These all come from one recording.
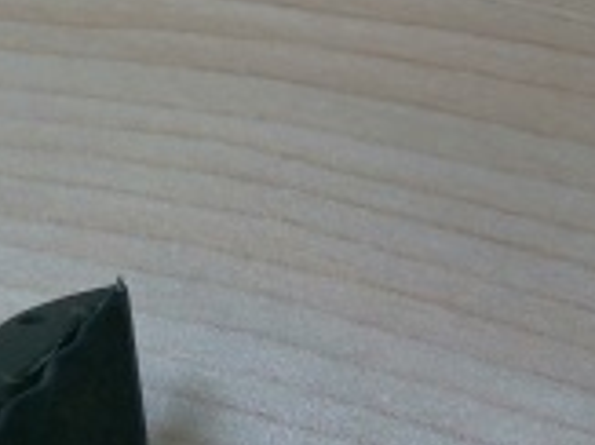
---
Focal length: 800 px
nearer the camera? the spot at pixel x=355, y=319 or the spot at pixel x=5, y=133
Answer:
the spot at pixel x=355, y=319
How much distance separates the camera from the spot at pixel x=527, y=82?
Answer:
11.9 centimetres
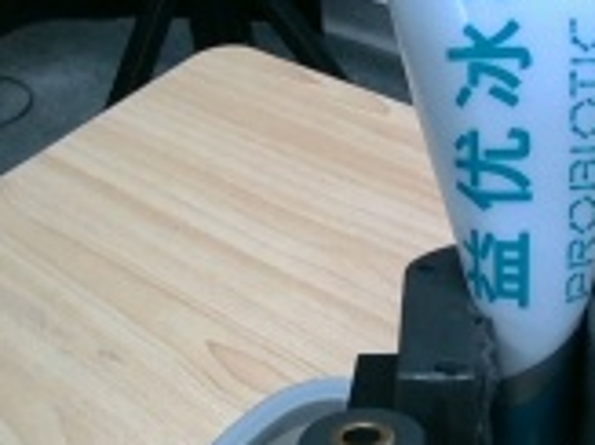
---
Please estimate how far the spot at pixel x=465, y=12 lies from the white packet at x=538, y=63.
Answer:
0.8 centimetres
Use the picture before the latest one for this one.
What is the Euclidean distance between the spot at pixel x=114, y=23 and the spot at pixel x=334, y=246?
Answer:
5.6 centimetres
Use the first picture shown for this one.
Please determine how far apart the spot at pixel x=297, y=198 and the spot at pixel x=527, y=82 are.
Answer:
4.0 centimetres
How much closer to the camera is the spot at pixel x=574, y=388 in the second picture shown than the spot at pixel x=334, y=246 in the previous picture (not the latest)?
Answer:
2.3 centimetres
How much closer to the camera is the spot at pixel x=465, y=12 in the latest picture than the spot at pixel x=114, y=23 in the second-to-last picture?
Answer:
6.8 centimetres
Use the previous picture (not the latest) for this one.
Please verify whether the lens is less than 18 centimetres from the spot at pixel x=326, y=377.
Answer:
yes
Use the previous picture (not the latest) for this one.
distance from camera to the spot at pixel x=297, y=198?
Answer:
11.6 centimetres
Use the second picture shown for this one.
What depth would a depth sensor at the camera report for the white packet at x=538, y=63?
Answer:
7.0 centimetres
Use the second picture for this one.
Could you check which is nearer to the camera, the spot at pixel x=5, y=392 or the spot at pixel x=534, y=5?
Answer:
the spot at pixel x=534, y=5
